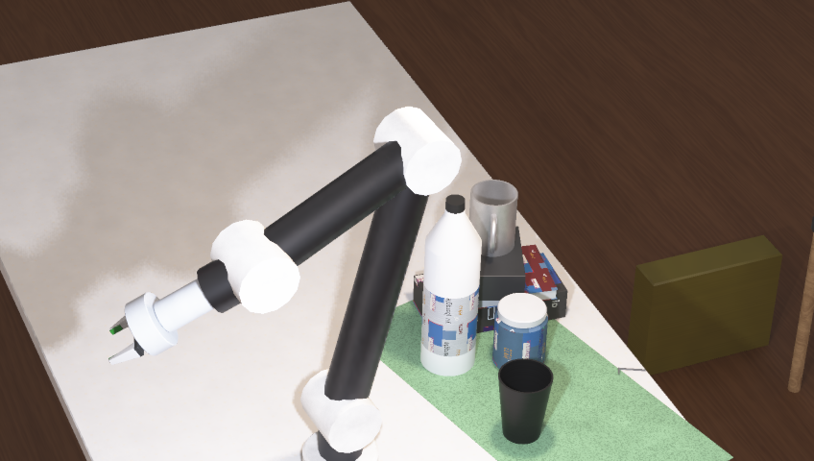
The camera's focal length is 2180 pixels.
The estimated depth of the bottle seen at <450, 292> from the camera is 3.4 m.
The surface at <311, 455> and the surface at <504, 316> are 0.4 m apart.
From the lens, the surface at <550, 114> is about 5.8 m away.
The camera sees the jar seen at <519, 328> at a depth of 3.4 m.
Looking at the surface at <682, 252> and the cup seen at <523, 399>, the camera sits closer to the cup seen at <523, 399>.
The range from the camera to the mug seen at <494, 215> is 3.5 m.
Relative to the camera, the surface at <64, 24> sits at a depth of 6.2 m.
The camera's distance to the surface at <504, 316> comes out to 3.4 m.
